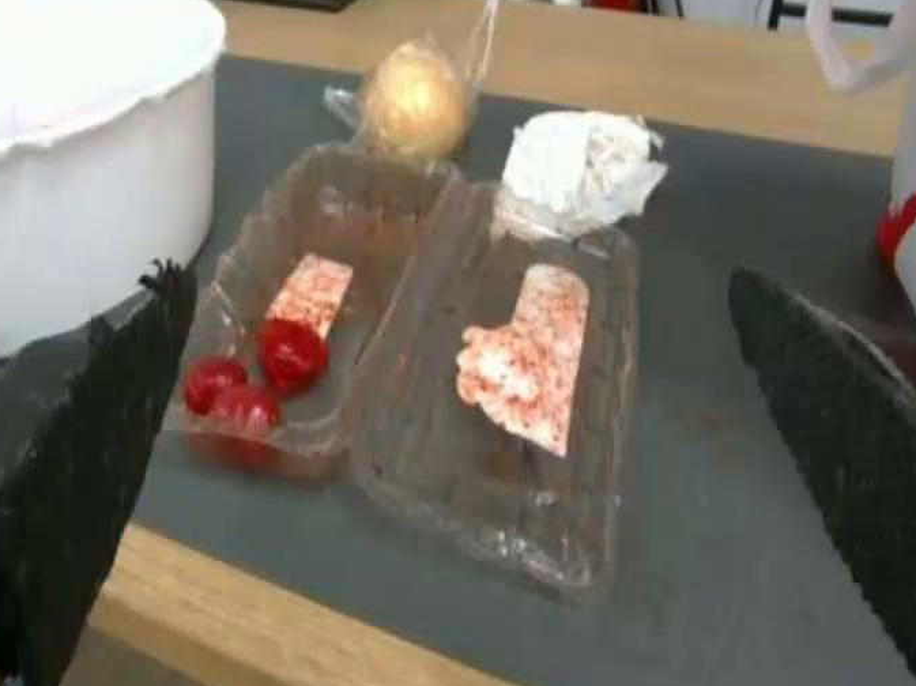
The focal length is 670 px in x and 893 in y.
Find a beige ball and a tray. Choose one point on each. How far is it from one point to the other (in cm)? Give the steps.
Beige ball: at (415, 102), depth ≈ 45.5 cm
Tray: at (524, 508), depth ≈ 27.4 cm
Offset in the image plane ≈ 16.8 cm
Depth offset = 45.5 - 27.4 = 18.1 cm
Straight-line distance = √(offset in the image plane² + depth offset²) = √(16.8² + 18.1²) = 24.7 cm
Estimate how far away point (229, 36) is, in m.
0.691
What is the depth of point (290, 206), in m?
0.389
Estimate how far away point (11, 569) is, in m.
0.073
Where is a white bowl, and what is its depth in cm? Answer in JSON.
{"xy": [7, 229], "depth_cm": 30.1}
